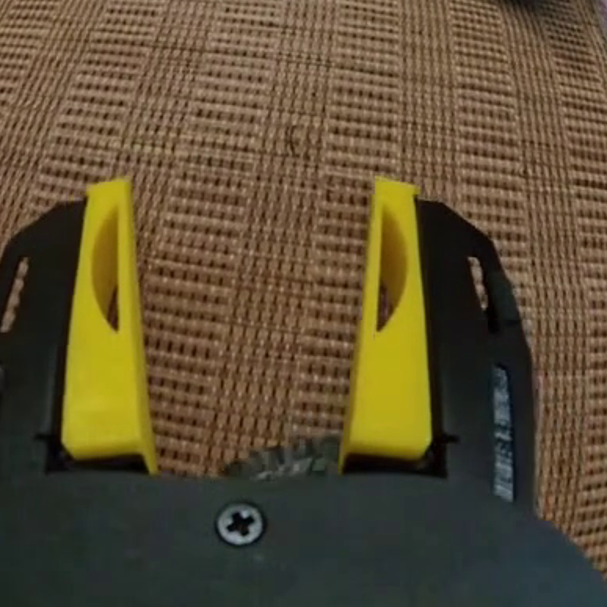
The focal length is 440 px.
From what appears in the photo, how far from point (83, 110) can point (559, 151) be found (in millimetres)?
242

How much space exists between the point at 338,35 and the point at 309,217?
102 millimetres

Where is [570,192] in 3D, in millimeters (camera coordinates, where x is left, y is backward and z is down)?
(-137, -199, -48)

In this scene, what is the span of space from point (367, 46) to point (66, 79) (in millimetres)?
157

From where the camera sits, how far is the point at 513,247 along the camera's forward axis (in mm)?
191

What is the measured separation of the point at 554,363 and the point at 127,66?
0.799 feet

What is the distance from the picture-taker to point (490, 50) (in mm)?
208

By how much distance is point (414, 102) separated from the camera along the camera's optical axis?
0.647ft

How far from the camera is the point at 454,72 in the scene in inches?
7.97

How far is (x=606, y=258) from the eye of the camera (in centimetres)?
19.6

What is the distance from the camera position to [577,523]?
6.89 inches

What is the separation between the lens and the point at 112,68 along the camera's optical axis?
18.0 centimetres

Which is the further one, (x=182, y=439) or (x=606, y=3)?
(x=606, y=3)

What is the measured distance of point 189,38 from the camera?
0.188m

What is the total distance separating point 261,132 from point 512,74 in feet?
0.476

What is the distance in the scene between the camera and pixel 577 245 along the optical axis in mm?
195

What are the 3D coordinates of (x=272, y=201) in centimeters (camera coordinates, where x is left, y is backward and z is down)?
(1.3, -18.3, -4.3)

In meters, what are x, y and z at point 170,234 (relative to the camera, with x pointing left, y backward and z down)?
(0.055, -0.175, -0.027)

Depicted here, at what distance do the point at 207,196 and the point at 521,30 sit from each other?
0.210 m
